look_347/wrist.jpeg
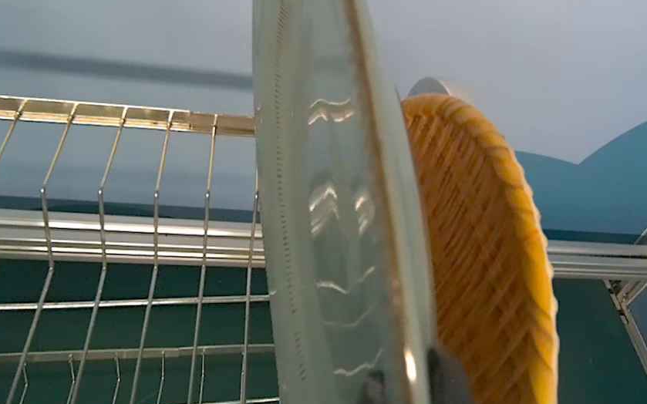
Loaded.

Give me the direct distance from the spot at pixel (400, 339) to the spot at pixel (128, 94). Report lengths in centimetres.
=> Best guess: 43 cm.
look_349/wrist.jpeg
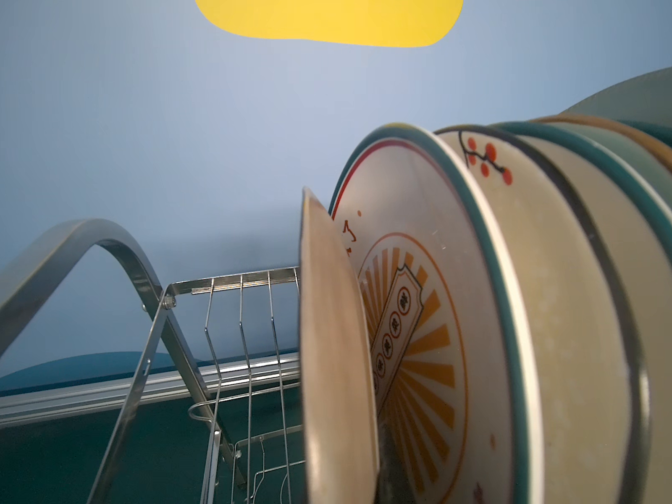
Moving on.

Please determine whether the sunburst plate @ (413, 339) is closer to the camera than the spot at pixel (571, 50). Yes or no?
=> yes
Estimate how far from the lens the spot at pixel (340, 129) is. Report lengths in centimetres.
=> I'd say 33 cm.
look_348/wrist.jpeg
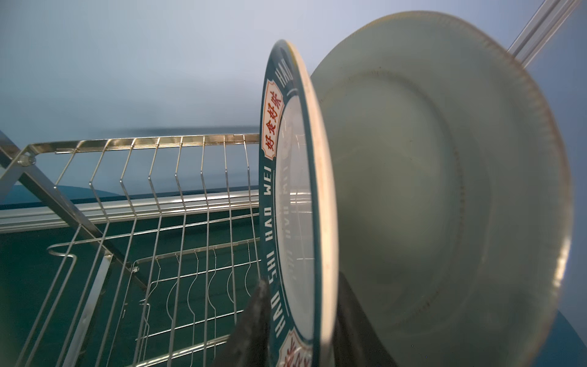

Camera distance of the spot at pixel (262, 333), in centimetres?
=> 7 cm, roughly.
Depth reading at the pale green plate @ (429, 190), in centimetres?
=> The depth is 10 cm.
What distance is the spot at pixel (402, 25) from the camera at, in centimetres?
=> I'd say 11 cm.
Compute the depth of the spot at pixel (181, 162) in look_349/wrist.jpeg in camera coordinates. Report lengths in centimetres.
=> The depth is 32 cm.
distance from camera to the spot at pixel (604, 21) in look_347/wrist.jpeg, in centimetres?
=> About 42 cm from the camera.
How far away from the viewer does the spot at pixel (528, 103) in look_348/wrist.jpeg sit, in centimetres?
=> About 7 cm from the camera.
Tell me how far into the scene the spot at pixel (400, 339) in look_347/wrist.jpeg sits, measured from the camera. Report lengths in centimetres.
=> 8 cm, roughly.
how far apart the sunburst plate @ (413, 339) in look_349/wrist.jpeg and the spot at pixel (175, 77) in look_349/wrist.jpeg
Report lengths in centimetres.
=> ~31 cm
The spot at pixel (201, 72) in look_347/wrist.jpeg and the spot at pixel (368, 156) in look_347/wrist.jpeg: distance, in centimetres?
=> Best guess: 39 cm.
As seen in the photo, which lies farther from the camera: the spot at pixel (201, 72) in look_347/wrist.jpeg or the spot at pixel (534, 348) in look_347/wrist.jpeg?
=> The spot at pixel (201, 72) in look_347/wrist.jpeg is more distant.
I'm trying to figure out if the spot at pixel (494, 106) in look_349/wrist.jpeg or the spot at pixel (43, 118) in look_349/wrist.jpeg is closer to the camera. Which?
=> It's the spot at pixel (43, 118) in look_349/wrist.jpeg.
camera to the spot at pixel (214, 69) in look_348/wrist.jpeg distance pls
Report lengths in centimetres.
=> 33 cm, roughly.
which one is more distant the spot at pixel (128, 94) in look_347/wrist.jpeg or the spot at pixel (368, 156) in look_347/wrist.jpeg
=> The spot at pixel (128, 94) in look_347/wrist.jpeg is further.
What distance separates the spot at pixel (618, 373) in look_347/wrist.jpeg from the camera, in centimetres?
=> I'd estimate 63 cm.
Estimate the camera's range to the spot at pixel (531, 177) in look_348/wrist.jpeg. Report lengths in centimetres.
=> Roughly 7 cm from the viewpoint.
